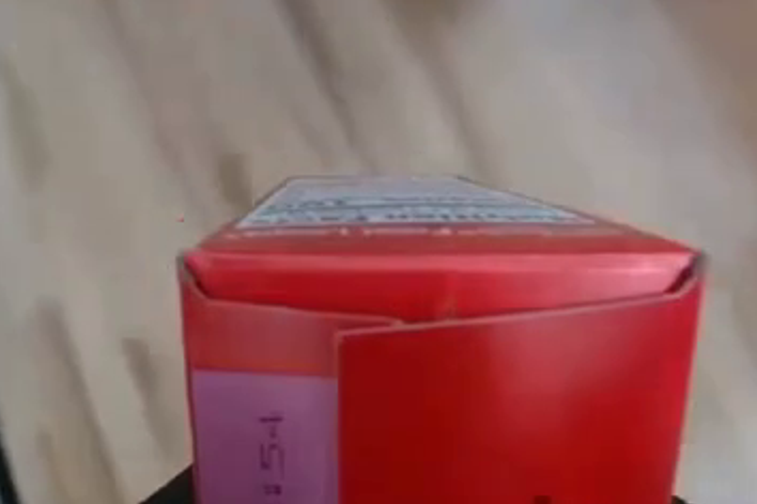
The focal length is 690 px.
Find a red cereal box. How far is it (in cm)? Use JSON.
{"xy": [441, 325], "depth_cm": 5.1}
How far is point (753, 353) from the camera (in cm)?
23.8
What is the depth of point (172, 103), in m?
0.380
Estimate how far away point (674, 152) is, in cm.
24.9
